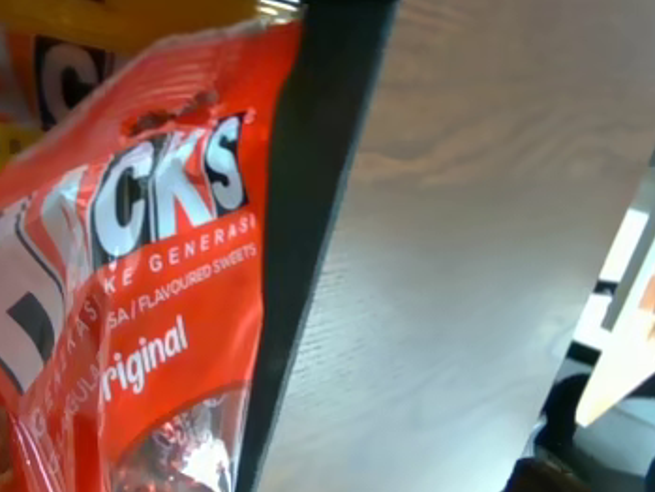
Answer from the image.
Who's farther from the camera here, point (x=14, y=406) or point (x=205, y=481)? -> point (x=205, y=481)
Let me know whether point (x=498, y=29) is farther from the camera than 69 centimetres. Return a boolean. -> false
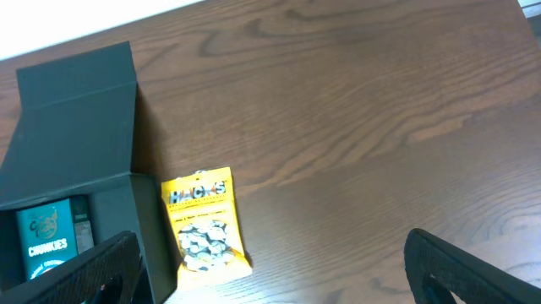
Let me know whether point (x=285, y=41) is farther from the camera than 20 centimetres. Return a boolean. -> true
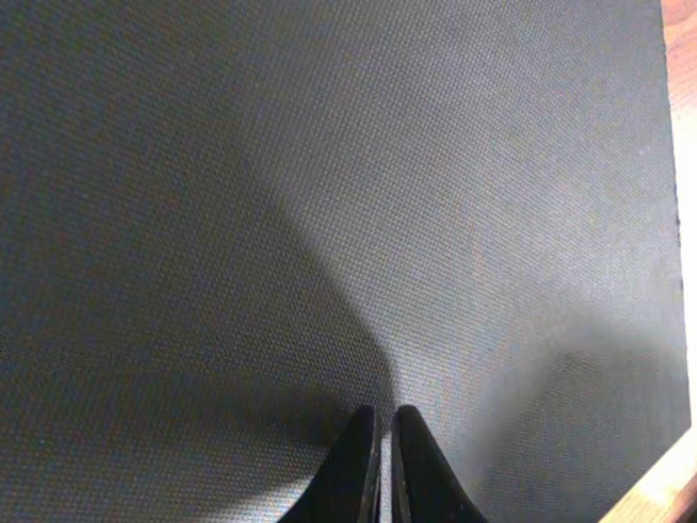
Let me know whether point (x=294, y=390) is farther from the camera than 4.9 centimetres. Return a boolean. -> true
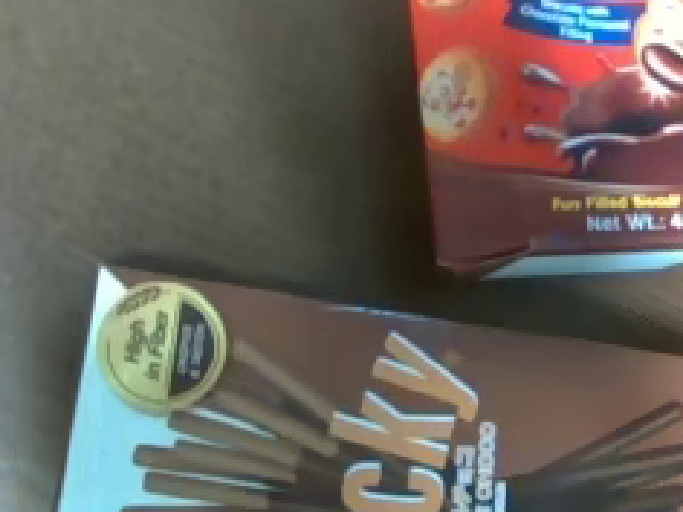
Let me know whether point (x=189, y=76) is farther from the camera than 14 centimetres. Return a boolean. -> true
